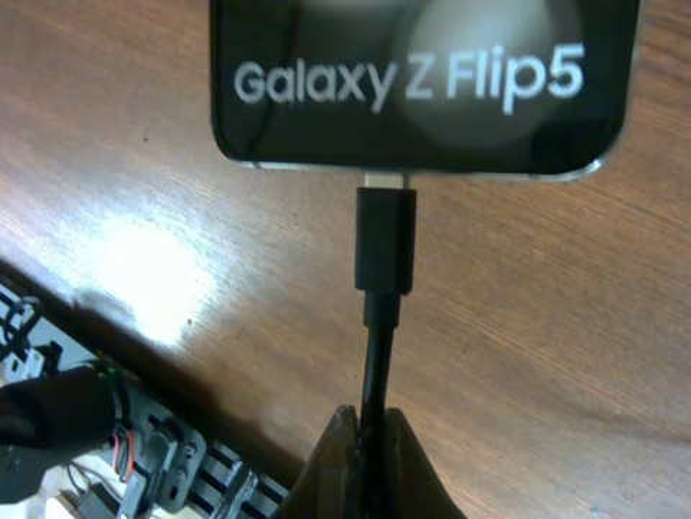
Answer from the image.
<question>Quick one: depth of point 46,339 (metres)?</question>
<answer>0.381</answer>
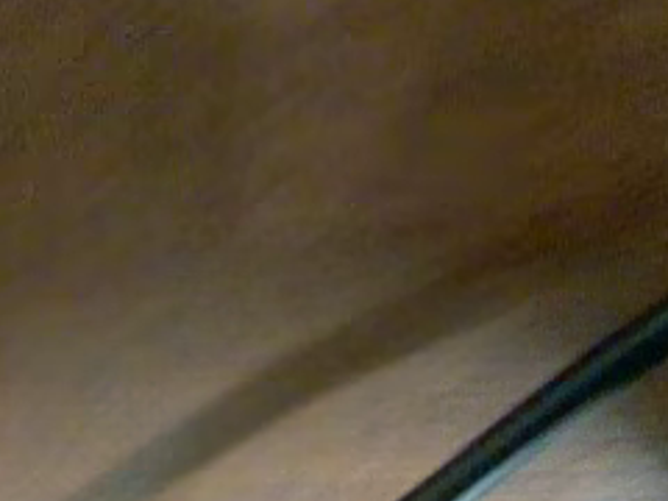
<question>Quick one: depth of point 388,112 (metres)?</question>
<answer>0.086</answer>
